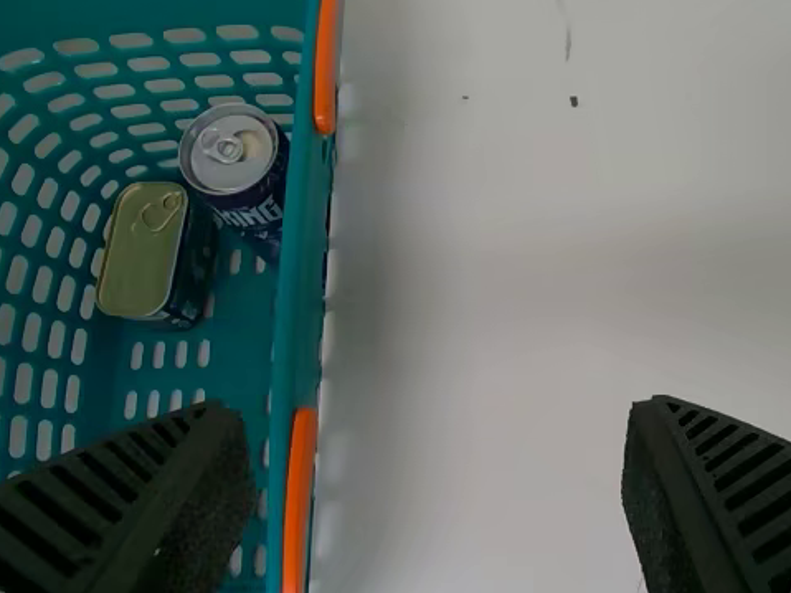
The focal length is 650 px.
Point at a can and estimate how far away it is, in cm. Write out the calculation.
Pixel: (233, 146)
Edge pixels: (227, 226), (238, 104)
Size in pixels = sqrt((238 - 227)**2 + (226 - 104)**2) = 122 px
True size ~ 6.4 cm
Distance from the camera = focal length * true size / size in pixels = 650 * 6.4 / 122 = 34.1 cm
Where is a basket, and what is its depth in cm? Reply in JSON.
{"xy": [81, 78], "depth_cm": 40.5}
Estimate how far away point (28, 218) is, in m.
0.419
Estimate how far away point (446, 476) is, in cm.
29.8
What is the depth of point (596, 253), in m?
0.317
